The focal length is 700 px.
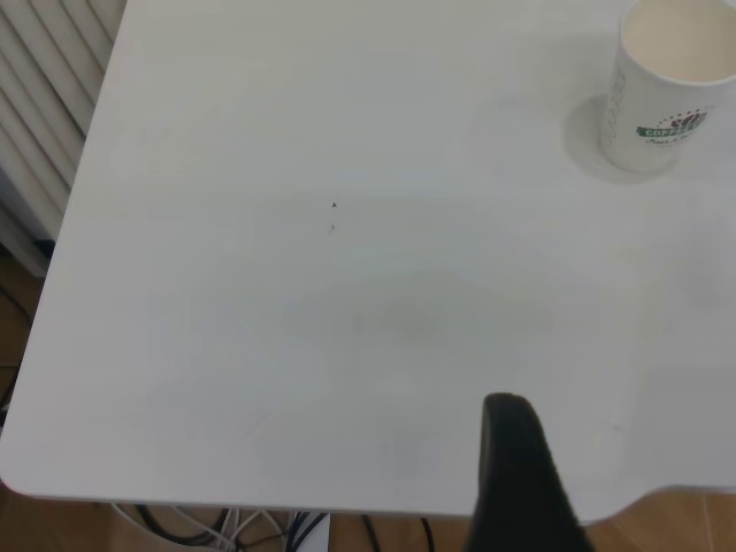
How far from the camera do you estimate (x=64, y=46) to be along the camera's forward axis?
934 millimetres

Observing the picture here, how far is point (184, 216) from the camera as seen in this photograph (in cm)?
54.7

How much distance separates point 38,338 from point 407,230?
0.28 meters

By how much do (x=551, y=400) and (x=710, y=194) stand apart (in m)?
0.21

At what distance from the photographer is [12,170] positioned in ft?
3.35

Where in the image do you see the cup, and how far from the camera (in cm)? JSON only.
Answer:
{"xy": [669, 84], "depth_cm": 44.4}

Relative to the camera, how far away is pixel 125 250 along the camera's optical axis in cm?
53.6

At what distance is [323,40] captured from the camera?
62.4 centimetres

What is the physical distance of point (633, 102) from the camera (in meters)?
0.48

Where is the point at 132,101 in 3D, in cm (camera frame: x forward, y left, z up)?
(60.0, 20.5, 15.5)

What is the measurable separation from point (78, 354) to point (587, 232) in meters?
0.38

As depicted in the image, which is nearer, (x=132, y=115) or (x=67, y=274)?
(x=67, y=274)

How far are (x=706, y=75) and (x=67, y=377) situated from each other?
486 mm

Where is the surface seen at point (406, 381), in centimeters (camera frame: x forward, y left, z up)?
(48.0, -2.1, -6.6)

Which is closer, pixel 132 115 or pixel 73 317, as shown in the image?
pixel 73 317

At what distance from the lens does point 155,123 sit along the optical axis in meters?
0.59

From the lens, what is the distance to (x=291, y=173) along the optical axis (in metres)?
0.56

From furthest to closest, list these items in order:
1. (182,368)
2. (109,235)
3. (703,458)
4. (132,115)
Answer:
(132,115), (109,235), (182,368), (703,458)
